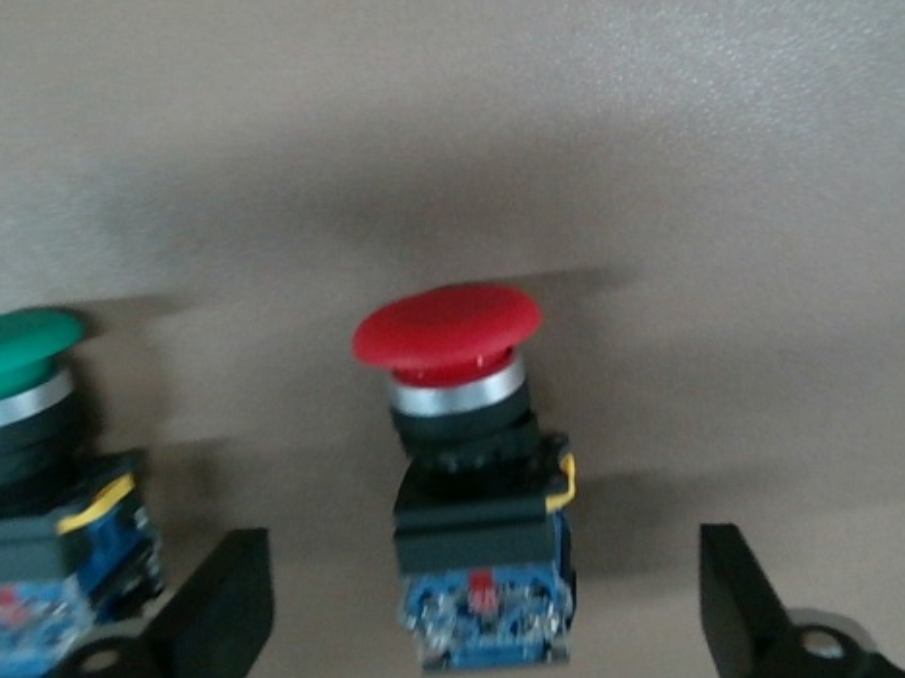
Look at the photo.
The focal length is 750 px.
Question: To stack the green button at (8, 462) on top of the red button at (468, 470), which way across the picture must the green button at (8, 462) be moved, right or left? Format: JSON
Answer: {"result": "right"}

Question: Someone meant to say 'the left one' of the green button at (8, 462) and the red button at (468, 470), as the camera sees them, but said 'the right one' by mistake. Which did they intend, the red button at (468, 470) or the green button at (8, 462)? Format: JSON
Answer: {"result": "the green button"}

